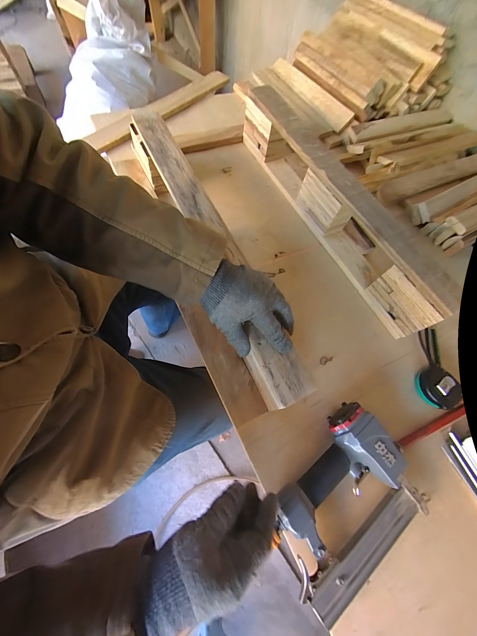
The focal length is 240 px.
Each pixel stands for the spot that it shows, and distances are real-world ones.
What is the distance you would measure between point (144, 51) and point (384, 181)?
4.958 feet

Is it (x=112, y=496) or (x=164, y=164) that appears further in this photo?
(x=164, y=164)

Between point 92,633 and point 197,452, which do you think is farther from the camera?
point 197,452

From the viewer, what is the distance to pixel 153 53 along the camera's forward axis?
1.311 meters

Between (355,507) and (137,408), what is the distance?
0.371 m

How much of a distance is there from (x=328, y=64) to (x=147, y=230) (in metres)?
0.910

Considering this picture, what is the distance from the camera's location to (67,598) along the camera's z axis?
0.699 feet

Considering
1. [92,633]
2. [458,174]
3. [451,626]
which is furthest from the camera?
[458,174]

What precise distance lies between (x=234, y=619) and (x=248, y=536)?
2.670 ft

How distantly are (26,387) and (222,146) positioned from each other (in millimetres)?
712

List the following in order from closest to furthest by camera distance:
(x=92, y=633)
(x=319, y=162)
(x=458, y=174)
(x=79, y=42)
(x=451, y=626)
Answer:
(x=92, y=633), (x=451, y=626), (x=319, y=162), (x=458, y=174), (x=79, y=42)

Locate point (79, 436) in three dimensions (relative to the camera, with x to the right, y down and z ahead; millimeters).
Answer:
(-222, 165, 333)

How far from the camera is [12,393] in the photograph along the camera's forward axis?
0.192m

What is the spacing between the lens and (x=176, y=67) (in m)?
1.514

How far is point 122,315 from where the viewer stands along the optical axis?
489mm

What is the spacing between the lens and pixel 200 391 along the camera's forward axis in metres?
0.484

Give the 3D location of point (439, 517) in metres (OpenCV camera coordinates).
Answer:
(0.303, 0.300, 0.360)

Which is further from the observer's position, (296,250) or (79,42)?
(79,42)

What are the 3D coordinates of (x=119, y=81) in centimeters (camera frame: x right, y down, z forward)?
(-59.9, -118.7, 120.0)

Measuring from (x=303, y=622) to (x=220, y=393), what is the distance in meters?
0.888

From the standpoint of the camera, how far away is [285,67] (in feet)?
2.572

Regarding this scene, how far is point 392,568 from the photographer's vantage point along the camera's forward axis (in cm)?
33.5

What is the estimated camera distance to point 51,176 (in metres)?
0.232
